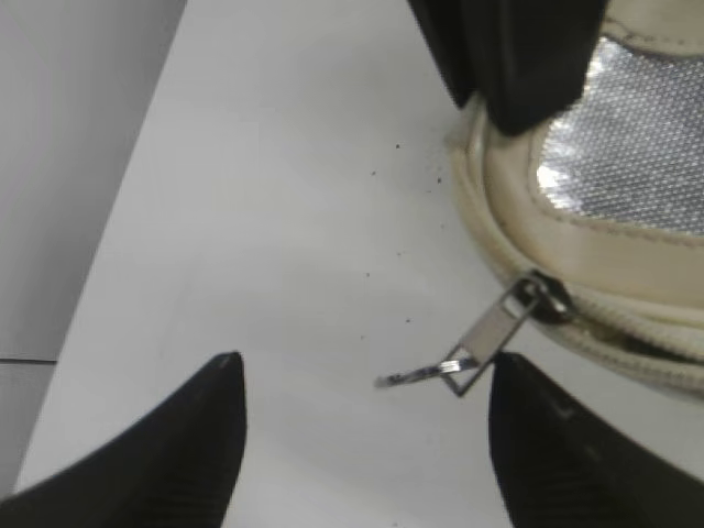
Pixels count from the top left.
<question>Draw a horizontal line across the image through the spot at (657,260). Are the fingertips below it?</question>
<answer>Yes.</answer>
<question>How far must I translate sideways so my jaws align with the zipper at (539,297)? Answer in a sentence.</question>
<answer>For the fingers to line up with the zipper at (539,297), the hand should shift 1.4 in right.</answer>
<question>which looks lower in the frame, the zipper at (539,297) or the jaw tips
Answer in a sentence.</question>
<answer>The jaw tips are lower in the frame.</answer>
